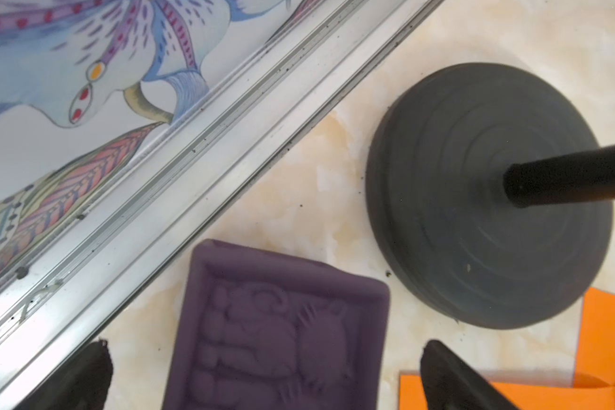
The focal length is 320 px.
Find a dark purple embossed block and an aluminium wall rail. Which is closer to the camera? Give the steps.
Dark purple embossed block: at (274, 370), depth: about 7.7 cm
Aluminium wall rail: at (161, 223), depth: about 18.0 cm
Compare the depths: 7.7 < 18.0
Answer: dark purple embossed block
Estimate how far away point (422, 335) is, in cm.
13.9
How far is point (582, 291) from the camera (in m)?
0.134
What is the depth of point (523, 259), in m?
0.133
